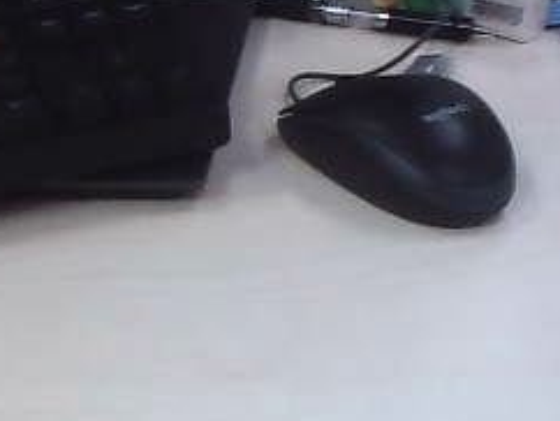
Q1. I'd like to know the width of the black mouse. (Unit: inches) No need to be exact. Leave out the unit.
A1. 2

